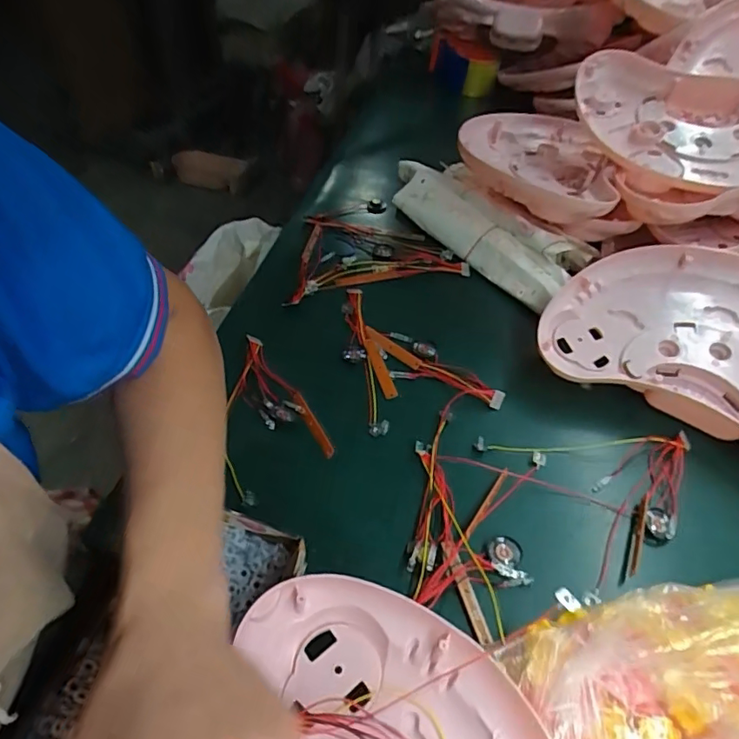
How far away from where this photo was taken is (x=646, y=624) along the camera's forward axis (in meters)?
0.32

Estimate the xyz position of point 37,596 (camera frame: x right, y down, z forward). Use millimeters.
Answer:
(-169, 116, 266)

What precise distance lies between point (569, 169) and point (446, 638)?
69.5 centimetres

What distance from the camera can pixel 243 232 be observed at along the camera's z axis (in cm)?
84.9

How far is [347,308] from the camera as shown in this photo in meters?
0.61

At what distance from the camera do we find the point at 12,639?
24.4 centimetres

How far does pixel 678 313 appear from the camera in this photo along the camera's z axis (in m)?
0.58

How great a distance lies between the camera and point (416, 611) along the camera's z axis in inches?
13.05

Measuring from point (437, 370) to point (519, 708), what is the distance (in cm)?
31.8

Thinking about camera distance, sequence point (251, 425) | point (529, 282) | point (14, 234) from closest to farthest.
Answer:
point (14, 234)
point (251, 425)
point (529, 282)

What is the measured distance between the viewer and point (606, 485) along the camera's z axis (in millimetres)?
477

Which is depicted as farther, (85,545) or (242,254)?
(242,254)

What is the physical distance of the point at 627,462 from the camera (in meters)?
0.49

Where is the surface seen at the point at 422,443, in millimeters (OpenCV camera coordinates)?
(50, 70, 488)

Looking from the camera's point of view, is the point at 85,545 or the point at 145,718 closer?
the point at 145,718

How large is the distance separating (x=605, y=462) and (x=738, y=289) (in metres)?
0.27

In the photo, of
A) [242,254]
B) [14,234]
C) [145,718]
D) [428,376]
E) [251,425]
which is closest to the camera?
[145,718]

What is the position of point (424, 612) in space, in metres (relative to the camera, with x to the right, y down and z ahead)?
(0.035, 0.154, 0.330)

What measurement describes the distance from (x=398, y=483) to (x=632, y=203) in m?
0.44

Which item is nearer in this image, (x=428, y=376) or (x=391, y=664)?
(x=391, y=664)

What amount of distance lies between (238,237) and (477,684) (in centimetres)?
72.4

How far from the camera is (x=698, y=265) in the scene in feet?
1.89

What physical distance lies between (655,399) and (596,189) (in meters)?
0.31
